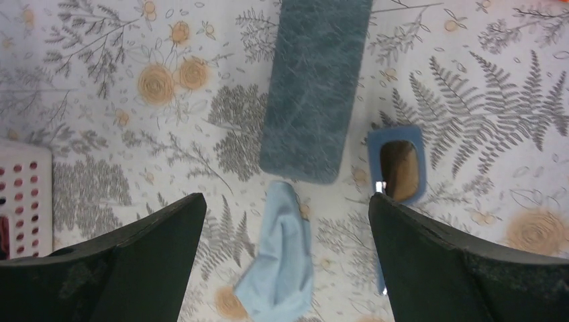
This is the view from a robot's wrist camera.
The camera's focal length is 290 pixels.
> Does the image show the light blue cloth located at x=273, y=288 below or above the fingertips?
In the image, the light blue cloth located at x=273, y=288 is below the fingertips.
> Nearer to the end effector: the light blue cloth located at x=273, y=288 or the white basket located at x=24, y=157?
That's the light blue cloth.
